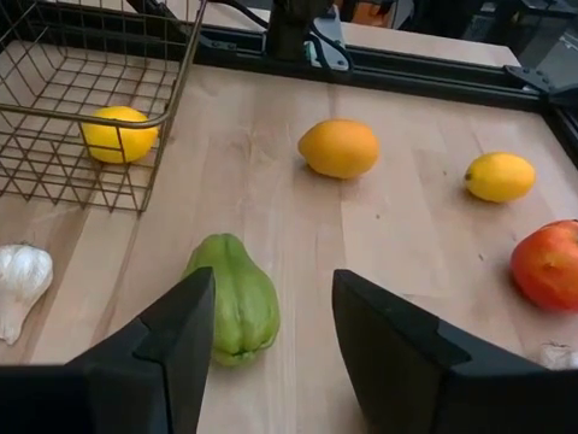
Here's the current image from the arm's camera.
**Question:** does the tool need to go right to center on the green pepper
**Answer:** No.

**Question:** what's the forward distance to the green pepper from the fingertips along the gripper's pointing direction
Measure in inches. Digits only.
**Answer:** 5

